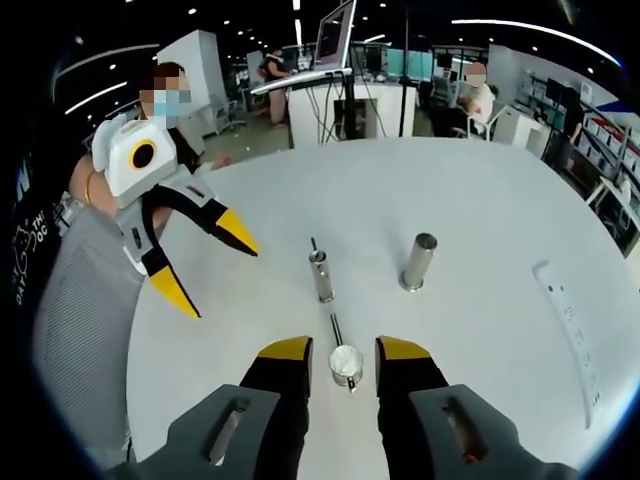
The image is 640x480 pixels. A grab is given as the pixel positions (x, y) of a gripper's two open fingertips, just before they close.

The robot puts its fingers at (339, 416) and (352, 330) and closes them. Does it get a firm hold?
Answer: Yes

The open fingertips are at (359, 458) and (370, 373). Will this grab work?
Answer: No

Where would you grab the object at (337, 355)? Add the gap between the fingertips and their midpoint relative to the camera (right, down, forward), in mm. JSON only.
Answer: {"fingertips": [[316, 371], [374, 372]], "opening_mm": 40, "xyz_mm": [9, 89, 128]}

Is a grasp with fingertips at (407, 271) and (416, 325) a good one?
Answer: No

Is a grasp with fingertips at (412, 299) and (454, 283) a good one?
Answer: No

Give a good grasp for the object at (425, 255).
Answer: [[398, 254], [438, 271]]

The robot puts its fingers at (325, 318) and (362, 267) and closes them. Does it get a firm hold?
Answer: No

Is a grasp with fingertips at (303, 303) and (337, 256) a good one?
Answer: Yes

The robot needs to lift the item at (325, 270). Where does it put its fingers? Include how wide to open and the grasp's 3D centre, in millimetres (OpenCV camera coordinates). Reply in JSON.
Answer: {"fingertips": [[302, 282], [341, 274]], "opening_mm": 35, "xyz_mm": [-9, 30, 184]}

